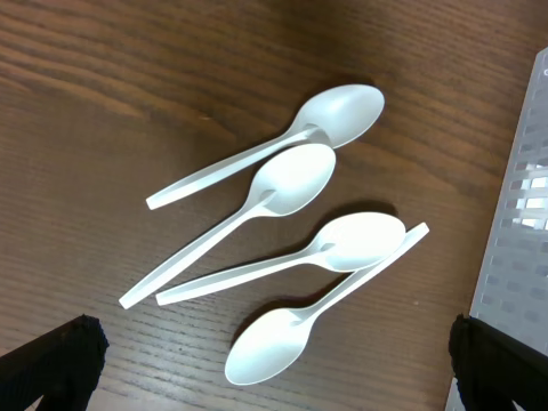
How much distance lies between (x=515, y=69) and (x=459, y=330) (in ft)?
0.85

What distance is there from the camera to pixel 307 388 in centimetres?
25.4

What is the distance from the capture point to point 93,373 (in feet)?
0.30

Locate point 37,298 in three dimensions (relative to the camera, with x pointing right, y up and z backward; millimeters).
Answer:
(-152, -60, -235)

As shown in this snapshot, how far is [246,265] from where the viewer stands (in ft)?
0.82

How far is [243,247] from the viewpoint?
9.83 inches

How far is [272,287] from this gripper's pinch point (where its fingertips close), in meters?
0.16

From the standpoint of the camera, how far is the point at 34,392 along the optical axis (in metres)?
0.07

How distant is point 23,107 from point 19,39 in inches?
1.73

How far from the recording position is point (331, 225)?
24.8 cm

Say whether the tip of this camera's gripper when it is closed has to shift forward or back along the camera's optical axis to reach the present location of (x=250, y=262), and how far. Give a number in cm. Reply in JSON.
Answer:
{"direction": "forward", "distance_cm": 15.5}

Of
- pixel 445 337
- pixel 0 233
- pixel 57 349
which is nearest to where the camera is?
pixel 57 349

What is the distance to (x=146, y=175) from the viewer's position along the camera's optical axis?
0.24 metres

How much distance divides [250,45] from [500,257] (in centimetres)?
22.3

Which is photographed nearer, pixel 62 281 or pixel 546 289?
pixel 546 289

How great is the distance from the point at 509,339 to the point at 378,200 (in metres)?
0.19

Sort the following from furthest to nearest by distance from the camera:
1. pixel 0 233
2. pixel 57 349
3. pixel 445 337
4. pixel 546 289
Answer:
pixel 445 337
pixel 0 233
pixel 546 289
pixel 57 349

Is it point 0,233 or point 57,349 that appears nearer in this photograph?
point 57,349

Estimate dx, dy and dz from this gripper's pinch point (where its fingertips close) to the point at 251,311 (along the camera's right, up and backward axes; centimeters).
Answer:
(-1.4, -3.7, -15.5)

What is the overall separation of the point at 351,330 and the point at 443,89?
0.603 feet

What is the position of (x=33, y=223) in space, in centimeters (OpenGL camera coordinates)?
(-15.4, -1.1, -23.5)

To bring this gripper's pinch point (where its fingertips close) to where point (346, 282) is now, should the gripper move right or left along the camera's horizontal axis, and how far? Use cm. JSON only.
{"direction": "right", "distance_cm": 5.1}

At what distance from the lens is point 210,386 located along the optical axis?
24.7 centimetres

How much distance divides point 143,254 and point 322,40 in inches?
7.44

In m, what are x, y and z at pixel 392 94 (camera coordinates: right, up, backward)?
(0.084, 0.079, -0.262)

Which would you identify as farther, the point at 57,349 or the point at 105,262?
the point at 105,262

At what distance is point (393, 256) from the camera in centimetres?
26.0
